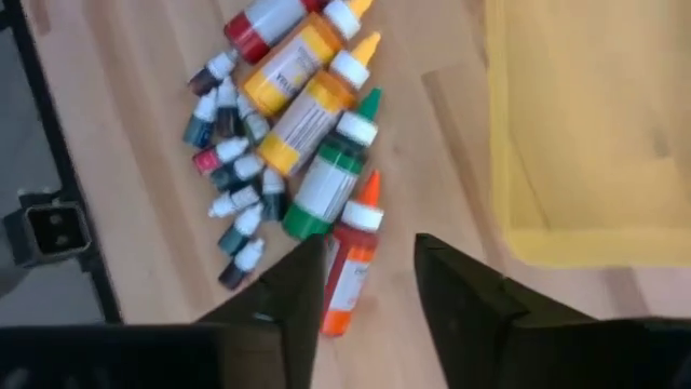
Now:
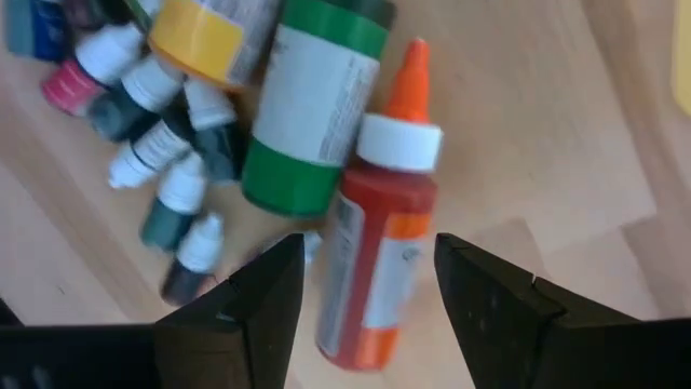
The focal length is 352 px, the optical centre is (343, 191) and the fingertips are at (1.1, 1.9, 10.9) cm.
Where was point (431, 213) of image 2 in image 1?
[374, 251]
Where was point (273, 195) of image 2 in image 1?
[297, 231]
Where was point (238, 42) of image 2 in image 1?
[296, 159]
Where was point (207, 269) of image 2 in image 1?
[249, 269]
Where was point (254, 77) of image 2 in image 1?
[298, 173]
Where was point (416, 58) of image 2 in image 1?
[374, 179]
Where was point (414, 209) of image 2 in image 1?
[365, 247]
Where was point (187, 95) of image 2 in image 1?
[264, 175]
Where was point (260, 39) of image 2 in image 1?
[306, 158]
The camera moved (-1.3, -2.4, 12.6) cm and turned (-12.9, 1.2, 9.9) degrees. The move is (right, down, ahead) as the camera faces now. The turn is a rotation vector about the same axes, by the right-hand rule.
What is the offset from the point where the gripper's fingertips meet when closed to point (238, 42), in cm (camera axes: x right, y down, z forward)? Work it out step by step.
Same point in image 1: (296, 159)
Lens distortion: small
Corrected for the turn = (296, 159) rotated by (12.9, -1.2, -9.9) degrees = (274, 86)
Disparity in y = 86 − 42 = 44 px
Pixels from centre = 86 − 191 = -105 px
Depth = (focal length × move down − pixels from centre × move ahead) ÷ disparity = (352 × (-2.4) − (-105) × 12.6) ÷ 44 = (-844.8 − (-1323)) ÷ 44 = 478.2 ÷ 44 = 10.9 cm
Right of the camera = (x − centre x) × depth ÷ focal length = (238 − 343) × 10.9 ÷ 352 = -3.3 cm
Down from the camera = (y − centre y) × depth ÷ focal length = (42 − 191) × 10.9 ÷ 352 = -4.6 cm
Offset = (right, down, depth) − fingertips = (-3.3, -4.6, 10.9) − (1.1, 1.9, 10.9) = (-4.4, -6.5, 0.0) cm
Between the fingers? no
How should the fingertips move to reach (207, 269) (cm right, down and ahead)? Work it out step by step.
Same point in image 1: (249, 269)
Lens distortion: small
Corrected for the turn = (249, 269) rotated by (12.9, -1.2, -9.9) degrees = (252, 204)
Disparity in y = 204 − 269 = -65 px
Pixels from centre = 204 − 191 = 13 px
Depth = (focal length × move down − pixels from centre × move ahead) ÷ disparity = (352 × (-2.4) − 13 × 12.6) ÷ (-65) = (-844.8 − 163.8) ÷ (-65) = -1008.6 ÷ (-65) = 15.5 cm
Right of the camera = (x − centre x) × depth ÷ focal length = (207 − 343) × 15.5 ÷ 352 = -6.0 cm
Down from the camera = (y − centre y) × depth ÷ focal length = (269 − 191) × 15.5 ÷ 352 = 3.4 cm
Offset = (right, down, depth) − fingertips = (-6.0, 3.4, 15.5) − (1.1, 1.9, 10.9) = (-7.1, 1.5, 4.6) cm
Between the fingers? no
